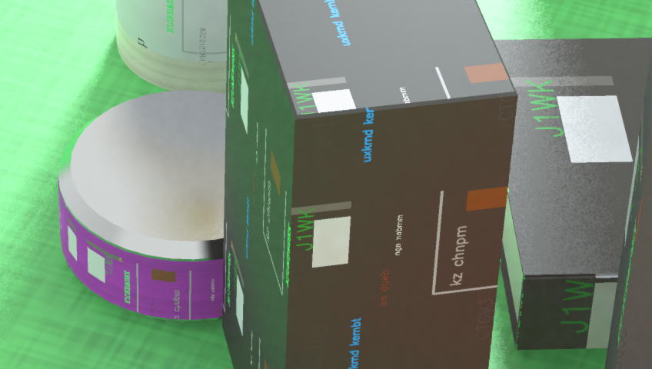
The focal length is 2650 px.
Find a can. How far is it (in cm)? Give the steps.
Location: (149, 205)
Opposite edges: (59, 203), (224, 206)
Apparent size = sqrt((224 - 59)^2 + (206 - 203)^2) = 165 px
True size ≈ 5.4 cm
Distance = focal length * true size / apparent size = 2650 * 5.4 / 165 = 86.7 cm
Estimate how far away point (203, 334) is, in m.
0.853
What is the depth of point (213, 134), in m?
0.876
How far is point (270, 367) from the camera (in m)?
0.769
